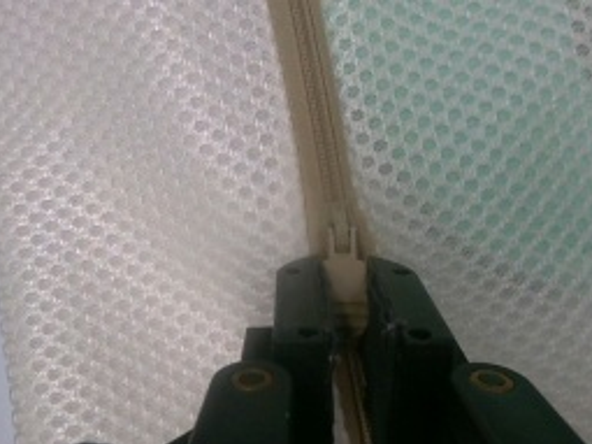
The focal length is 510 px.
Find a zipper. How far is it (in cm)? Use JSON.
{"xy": [335, 224], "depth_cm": 10.6}
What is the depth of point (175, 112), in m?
0.13
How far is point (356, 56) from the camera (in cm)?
12.5
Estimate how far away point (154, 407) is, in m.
0.12
